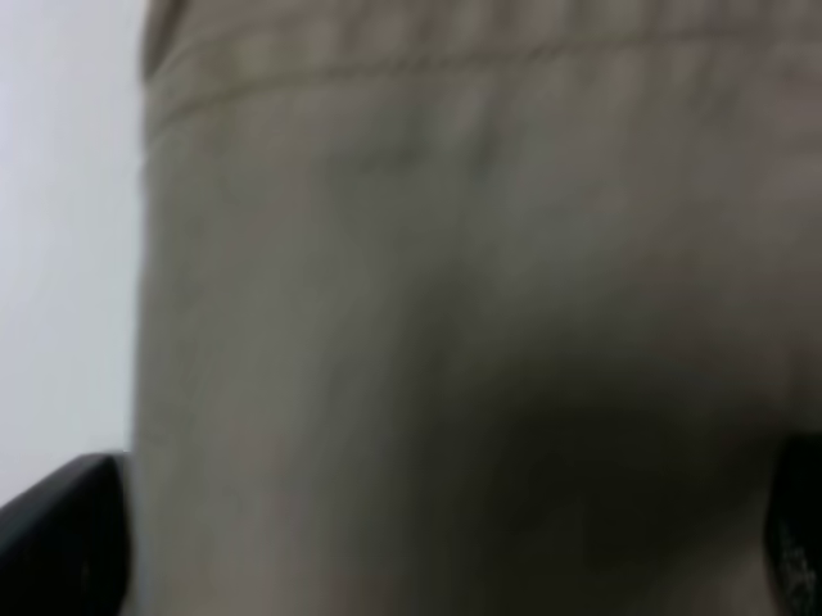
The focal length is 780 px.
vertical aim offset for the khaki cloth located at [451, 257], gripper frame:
up by 3.3 cm
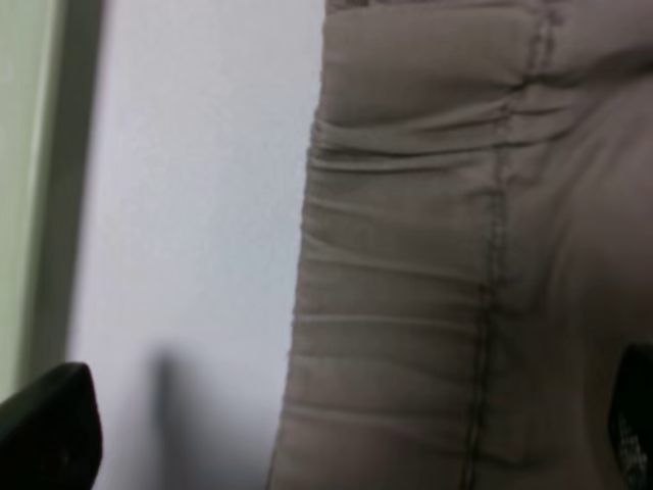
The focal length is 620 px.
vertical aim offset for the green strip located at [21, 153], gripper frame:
up by 4.2 cm
